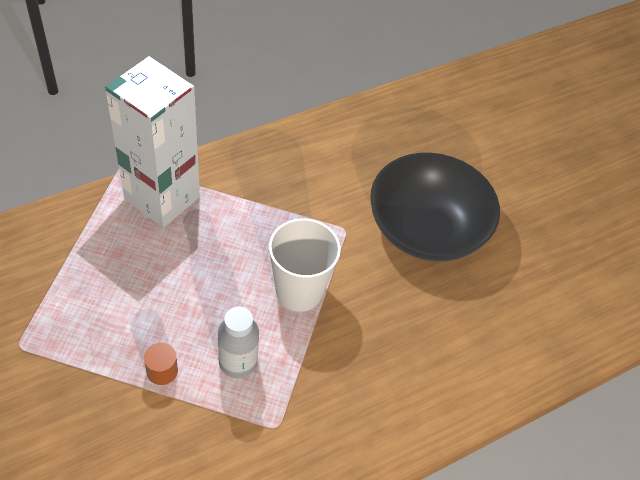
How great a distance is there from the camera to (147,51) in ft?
8.001

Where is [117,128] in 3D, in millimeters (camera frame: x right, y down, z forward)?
(-233, -128, 972)

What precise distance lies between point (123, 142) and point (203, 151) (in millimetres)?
180

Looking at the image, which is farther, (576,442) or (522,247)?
(576,442)

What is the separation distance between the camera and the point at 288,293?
3.212ft

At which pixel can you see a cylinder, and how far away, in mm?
(161,363), 924 mm

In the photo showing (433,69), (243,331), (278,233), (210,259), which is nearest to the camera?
(243,331)

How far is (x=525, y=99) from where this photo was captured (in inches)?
49.68

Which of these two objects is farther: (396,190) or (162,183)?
(396,190)

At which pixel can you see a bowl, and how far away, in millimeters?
(434,206), 1124 millimeters

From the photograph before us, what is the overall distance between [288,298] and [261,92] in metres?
1.479

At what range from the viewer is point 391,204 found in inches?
43.68

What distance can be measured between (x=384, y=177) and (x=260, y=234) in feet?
0.581

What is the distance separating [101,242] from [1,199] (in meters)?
1.172

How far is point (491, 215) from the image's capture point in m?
1.078

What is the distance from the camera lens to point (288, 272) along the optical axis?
0.934 m

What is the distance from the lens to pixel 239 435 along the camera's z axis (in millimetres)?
923

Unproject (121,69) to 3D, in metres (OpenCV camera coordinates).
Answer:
(-0.562, -0.482, 2.388)

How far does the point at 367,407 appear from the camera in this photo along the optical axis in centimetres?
95.4
